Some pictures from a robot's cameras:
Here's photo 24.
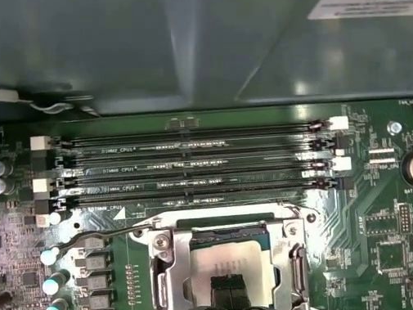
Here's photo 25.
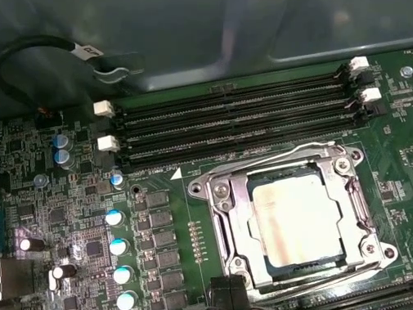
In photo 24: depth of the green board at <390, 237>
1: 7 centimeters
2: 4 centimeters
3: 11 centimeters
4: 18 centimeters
4: 18 centimeters
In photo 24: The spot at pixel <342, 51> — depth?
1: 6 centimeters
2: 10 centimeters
2: 10 centimeters
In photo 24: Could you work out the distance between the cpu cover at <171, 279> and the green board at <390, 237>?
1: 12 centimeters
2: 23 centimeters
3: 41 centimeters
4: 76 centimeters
1: 12 centimeters
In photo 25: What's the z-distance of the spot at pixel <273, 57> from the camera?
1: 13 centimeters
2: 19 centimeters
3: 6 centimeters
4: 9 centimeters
2: 19 centimeters
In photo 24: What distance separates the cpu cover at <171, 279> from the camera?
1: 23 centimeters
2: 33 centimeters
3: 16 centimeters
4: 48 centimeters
3: 16 centimeters
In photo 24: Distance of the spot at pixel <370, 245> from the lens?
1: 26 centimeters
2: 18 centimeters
2: 18 centimeters
